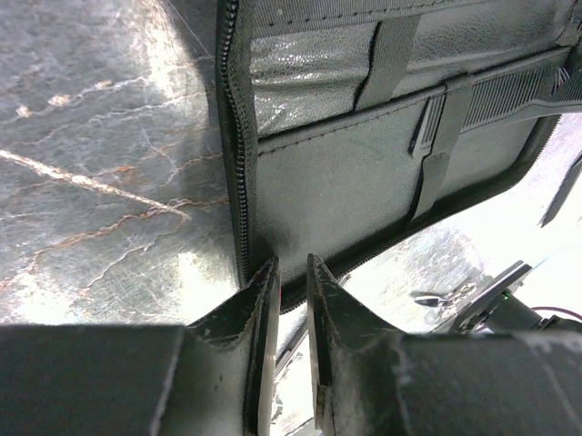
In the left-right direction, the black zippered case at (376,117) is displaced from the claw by thirty-three millimetres to the right.
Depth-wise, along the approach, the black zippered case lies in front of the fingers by thirty-six millimetres.
